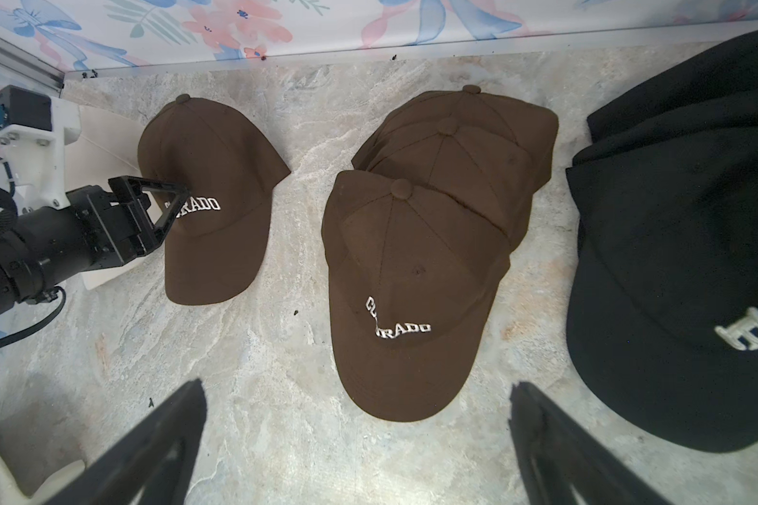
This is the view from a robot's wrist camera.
What side-to-side motion aligns the claw with the brown cap near <205, 148>? (Unit: centimetres) A rough figure will do. Answer: 18 centimetres left
What side-to-side motion aligns the claw with the fabric near <709, 176>? (Unit: centimetres) A rough figure will do. Answer: 24 centimetres right
How far must the end effector move forward until its tips are level with the brown cap near <205, 148>? (Unit: centimetres) A rough figure will do. Answer: 29 centimetres
Along the tool's pointing axis, how far past the tip is the fabric near <709, 176>? (Unit: centimetres) A rough figure will do. Answer: 16 centimetres
